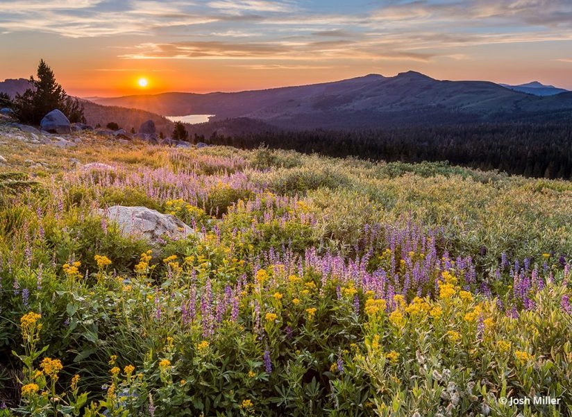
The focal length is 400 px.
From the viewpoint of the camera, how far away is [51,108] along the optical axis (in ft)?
129

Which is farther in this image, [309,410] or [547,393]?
[309,410]

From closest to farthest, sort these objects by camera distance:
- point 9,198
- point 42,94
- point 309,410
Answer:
point 309,410, point 9,198, point 42,94

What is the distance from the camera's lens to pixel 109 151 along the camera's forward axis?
23.5 m

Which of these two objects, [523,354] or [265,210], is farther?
[265,210]

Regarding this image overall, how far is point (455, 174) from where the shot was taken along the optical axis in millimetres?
28516

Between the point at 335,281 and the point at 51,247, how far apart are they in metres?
4.32

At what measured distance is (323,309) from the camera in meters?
4.43

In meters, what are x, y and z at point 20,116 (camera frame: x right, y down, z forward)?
(-24.93, -8.67, 37.97)

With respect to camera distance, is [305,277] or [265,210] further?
[265,210]

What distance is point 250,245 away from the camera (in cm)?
649

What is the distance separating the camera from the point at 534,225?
879 cm

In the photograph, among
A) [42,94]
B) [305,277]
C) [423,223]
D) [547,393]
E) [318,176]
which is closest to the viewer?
[547,393]

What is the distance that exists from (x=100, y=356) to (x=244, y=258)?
3.18 m

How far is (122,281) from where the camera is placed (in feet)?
15.6

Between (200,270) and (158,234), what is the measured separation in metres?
2.51

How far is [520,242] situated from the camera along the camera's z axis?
7949 mm

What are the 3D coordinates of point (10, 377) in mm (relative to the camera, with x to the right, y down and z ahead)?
(-2422, 1487, 3549)

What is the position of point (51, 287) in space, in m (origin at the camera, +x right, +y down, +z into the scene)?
(-2.51, 0.85, 4.33)

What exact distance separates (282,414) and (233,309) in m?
1.06

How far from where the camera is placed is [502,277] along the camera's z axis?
7008mm

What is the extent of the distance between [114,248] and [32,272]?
1925mm

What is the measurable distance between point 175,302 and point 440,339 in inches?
109
